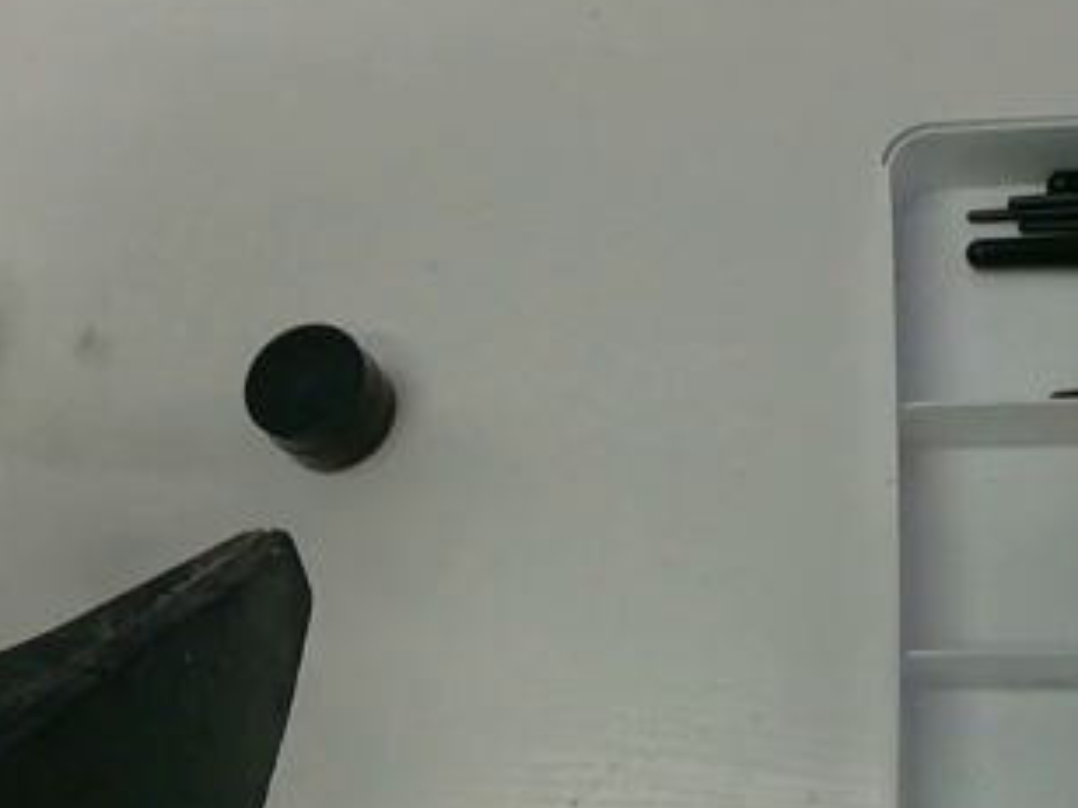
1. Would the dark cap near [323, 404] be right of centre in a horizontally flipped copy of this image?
yes
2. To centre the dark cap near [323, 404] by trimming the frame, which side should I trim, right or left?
right
